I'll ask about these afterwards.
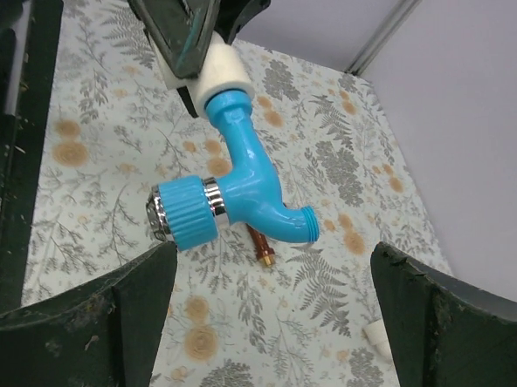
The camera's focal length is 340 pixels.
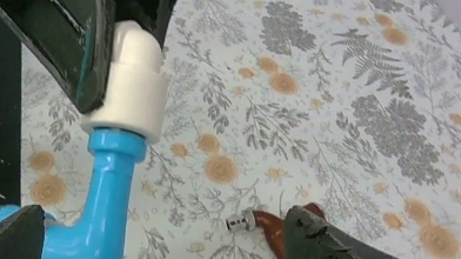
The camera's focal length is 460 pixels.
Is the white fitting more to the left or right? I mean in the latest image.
left
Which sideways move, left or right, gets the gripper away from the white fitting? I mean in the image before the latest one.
left
